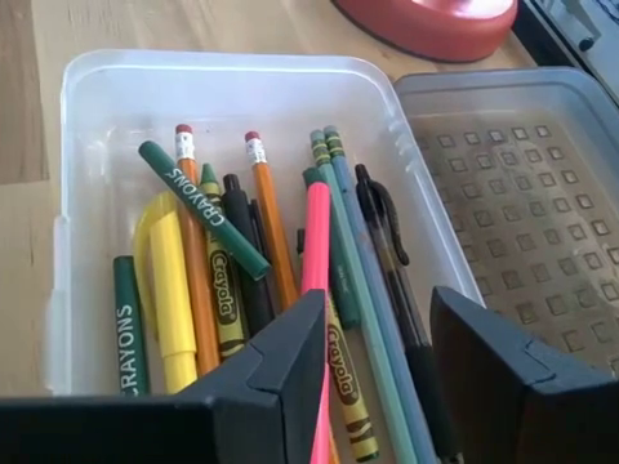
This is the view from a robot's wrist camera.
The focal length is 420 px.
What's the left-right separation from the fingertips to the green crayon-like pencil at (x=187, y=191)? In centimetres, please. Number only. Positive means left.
+6.9
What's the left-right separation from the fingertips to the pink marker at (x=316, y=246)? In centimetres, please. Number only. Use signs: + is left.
+1.8
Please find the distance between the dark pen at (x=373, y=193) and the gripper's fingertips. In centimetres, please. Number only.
9.4
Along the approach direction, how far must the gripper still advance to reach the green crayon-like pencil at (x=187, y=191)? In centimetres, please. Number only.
6.5
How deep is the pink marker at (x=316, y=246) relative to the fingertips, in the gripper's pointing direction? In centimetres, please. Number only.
6.1
